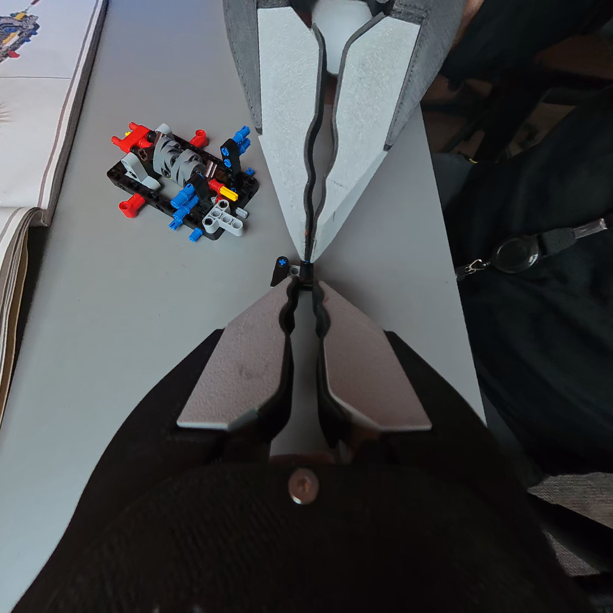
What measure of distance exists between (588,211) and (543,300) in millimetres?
66

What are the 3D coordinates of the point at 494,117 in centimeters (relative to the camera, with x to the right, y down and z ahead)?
(28.4, -28.4, 38.8)

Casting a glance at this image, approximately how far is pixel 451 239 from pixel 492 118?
10.57 inches

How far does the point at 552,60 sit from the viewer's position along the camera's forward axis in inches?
11.86

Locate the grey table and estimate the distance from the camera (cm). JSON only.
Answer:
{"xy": [132, 331], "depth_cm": 15.3}

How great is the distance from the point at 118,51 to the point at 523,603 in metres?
0.39

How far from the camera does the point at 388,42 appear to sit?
0.323ft

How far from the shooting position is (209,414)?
0.218ft

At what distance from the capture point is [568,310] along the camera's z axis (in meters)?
0.18

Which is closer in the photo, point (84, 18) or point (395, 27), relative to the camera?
point (395, 27)

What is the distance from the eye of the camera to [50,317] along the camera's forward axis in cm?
15.2

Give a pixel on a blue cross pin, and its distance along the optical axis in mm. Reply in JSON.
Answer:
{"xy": [282, 262], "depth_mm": 162}

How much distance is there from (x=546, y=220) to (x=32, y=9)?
0.48m

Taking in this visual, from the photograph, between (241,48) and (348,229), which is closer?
(241,48)

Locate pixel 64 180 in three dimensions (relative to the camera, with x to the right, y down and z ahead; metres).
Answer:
(-0.173, -0.090, 0.184)

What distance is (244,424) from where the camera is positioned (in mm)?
65

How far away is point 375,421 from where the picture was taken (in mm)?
65

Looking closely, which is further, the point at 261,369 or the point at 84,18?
the point at 84,18

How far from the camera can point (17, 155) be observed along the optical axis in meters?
0.18

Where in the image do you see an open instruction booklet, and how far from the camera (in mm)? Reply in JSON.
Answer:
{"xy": [36, 99], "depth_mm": 198}

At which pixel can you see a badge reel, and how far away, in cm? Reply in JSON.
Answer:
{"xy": [517, 253], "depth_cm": 20.6}
